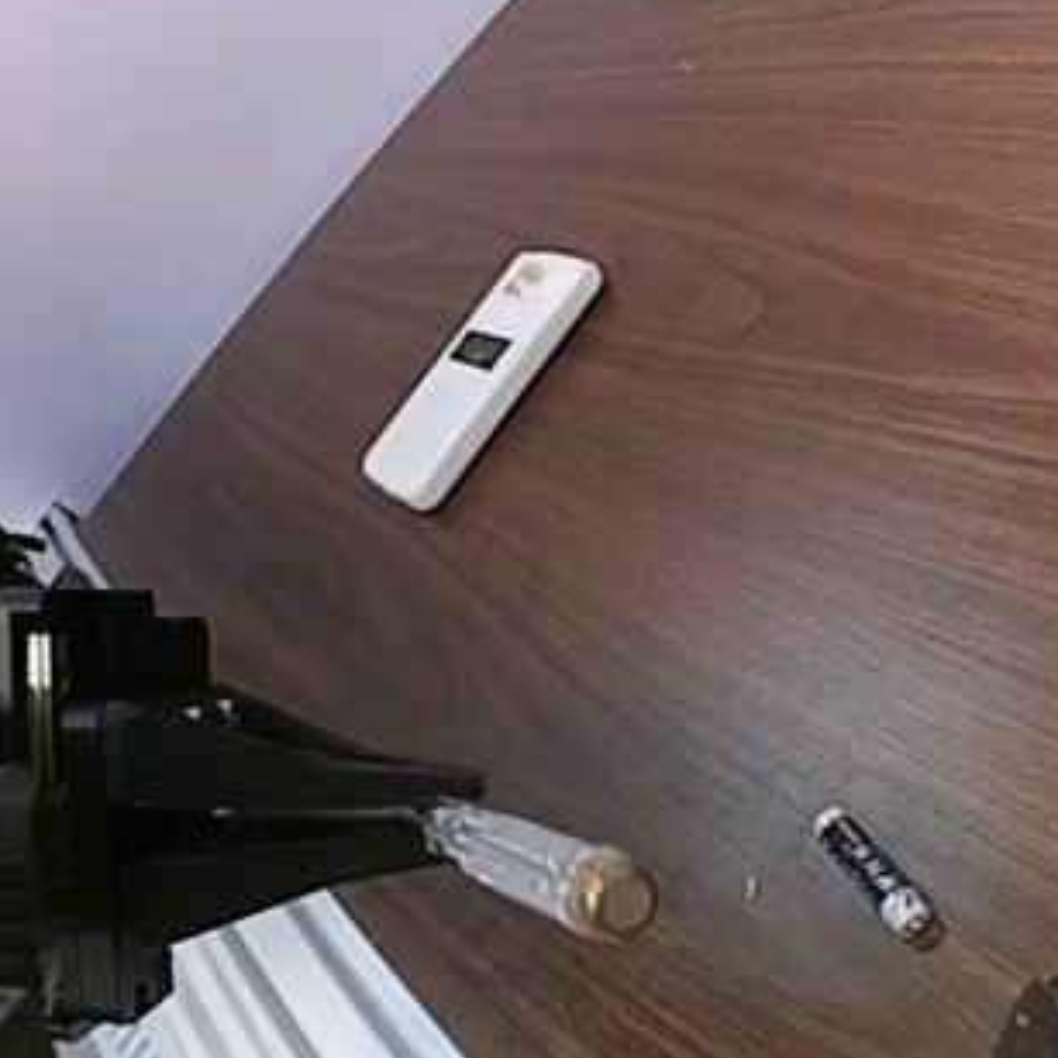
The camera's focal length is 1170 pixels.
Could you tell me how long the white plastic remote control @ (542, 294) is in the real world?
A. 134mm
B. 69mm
A. 134mm
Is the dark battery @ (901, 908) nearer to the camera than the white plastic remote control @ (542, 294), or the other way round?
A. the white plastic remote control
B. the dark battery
B. the dark battery
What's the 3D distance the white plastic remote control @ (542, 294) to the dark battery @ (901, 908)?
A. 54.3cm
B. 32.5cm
B. 32.5cm
